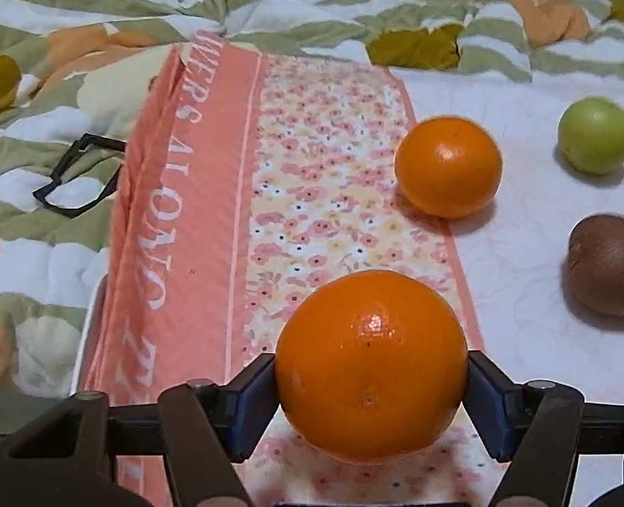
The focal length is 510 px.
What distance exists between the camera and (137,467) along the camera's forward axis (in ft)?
0.58

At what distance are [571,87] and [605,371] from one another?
0.28 meters

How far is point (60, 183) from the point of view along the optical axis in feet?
1.97

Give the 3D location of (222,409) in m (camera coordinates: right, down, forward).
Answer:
(-0.021, 0.036, 0.112)

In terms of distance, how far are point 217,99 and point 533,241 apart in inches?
9.57

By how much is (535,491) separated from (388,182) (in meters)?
0.25

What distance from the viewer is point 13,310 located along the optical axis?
0.48m

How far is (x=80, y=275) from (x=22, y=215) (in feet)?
0.49

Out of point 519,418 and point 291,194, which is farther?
point 291,194

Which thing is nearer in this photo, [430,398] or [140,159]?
[430,398]

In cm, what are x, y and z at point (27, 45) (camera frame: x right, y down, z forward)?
(-51.3, -35.9, 74.4)

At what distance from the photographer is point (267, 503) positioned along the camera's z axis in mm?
181

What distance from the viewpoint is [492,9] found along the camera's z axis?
80.5cm

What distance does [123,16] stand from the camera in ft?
2.71

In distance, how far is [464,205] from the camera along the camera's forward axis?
257mm

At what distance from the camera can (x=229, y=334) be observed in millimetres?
232

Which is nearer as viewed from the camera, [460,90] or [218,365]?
[218,365]

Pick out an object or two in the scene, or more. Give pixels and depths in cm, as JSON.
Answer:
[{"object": "floral cloth", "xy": [317, 155], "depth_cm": 31.6}]
